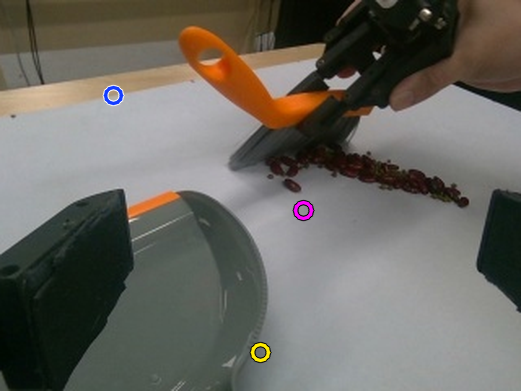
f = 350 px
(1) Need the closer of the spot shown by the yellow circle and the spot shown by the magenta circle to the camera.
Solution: the spot shown by the yellow circle
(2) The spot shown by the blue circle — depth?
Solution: about 42.2 cm
